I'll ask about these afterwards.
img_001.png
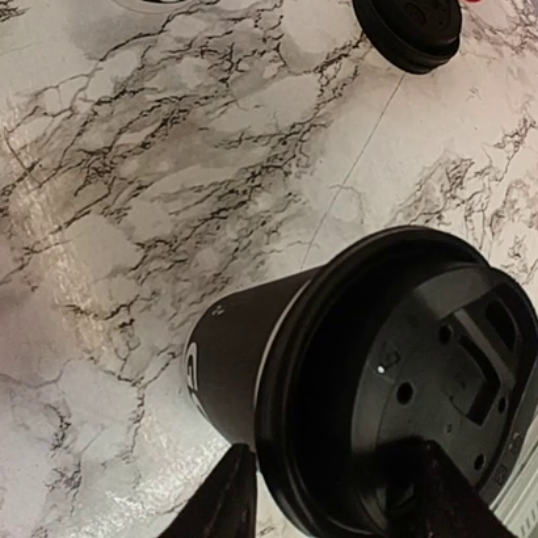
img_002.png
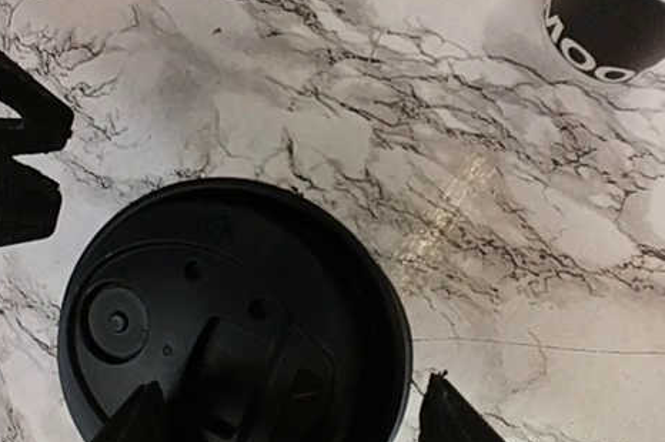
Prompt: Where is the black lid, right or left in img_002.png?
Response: Left

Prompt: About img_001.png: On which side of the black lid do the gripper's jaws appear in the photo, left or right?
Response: Left

